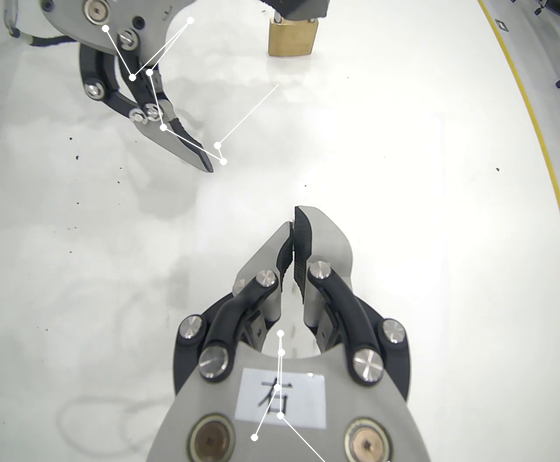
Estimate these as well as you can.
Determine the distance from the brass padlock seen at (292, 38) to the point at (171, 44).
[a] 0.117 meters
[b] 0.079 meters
a
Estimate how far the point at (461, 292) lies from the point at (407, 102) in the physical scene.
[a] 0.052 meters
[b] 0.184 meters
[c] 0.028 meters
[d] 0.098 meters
b
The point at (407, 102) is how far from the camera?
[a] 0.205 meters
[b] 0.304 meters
a
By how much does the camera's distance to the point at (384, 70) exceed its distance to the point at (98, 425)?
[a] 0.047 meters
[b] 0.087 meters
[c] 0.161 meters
b
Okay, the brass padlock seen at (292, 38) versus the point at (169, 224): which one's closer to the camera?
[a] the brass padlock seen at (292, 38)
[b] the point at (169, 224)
b
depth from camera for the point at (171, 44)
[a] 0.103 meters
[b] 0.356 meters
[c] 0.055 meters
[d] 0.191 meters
d
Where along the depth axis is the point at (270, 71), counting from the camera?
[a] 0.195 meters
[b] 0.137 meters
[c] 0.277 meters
a
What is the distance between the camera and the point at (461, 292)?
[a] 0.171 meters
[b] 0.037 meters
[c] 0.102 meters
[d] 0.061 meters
a
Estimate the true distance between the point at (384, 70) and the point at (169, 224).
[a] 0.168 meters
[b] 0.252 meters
b
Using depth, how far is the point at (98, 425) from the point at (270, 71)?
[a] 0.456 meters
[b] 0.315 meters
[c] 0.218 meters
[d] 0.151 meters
b
